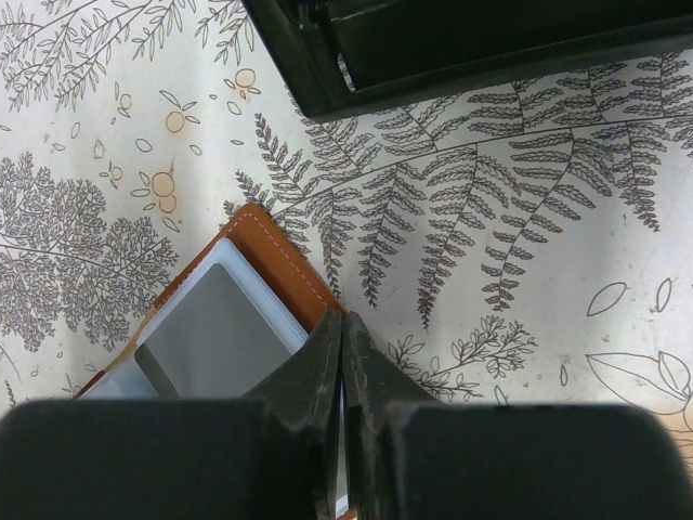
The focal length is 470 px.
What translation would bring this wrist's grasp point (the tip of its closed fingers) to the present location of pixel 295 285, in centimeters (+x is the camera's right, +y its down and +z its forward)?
(-1.6, -1.1, 0.9)

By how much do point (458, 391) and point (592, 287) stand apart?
49 mm

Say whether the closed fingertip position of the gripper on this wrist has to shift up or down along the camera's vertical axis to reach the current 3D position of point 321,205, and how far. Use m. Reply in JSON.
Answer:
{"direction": "up", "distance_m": 0.038}

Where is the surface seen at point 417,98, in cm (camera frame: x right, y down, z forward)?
(1.7, -3.9, 11.4)

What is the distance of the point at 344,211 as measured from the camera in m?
0.153

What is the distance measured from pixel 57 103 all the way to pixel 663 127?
8.73 inches

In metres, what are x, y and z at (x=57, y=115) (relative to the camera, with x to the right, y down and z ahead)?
(-0.124, -0.062, 0.199)

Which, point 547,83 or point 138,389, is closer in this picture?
point 547,83

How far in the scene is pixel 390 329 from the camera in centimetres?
15.0

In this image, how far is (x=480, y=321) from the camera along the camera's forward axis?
139 mm

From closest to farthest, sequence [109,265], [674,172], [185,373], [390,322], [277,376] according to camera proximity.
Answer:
[277,376] < [674,172] < [390,322] < [185,373] < [109,265]

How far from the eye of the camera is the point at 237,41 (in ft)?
0.536

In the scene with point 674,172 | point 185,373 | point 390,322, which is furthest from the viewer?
point 185,373

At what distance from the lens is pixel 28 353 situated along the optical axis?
219 mm

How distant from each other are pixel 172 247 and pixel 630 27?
0.517 feet

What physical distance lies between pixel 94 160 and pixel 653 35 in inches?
7.63

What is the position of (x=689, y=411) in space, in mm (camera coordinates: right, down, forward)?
(90, 40, 121)

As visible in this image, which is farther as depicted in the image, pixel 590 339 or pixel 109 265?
pixel 109 265

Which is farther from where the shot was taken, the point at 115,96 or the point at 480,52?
the point at 115,96

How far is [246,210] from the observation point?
166 mm

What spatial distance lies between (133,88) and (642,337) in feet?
0.635

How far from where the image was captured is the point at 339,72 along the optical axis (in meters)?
0.111

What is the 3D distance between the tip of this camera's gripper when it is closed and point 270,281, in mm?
31

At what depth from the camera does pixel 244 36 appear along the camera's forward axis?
163 mm

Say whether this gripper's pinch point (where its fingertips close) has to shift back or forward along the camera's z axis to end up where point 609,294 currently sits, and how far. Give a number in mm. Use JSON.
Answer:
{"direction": "back", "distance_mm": 23}

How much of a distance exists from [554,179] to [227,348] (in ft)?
0.388

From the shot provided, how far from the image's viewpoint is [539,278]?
0.132 metres
